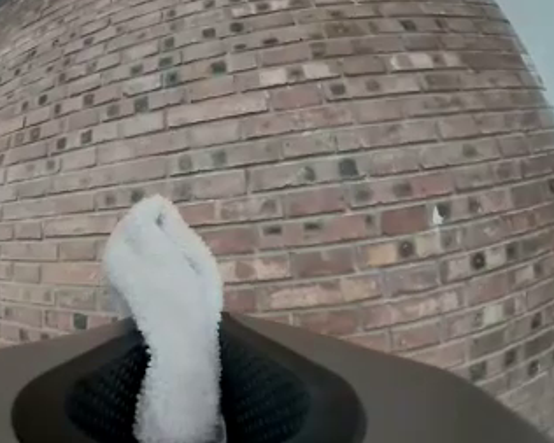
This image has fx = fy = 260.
The point at (209, 69) lies at roughly 0.559 m from the camera.
The distance from the camera to the point at (28, 251) is 0.499 m.
The scene depth at the point at (248, 23) is 0.575 m.
The depth of the point at (342, 163) is 0.548 m.
The point at (209, 69) and the point at (342, 163) sit about 0.379 m from each other.
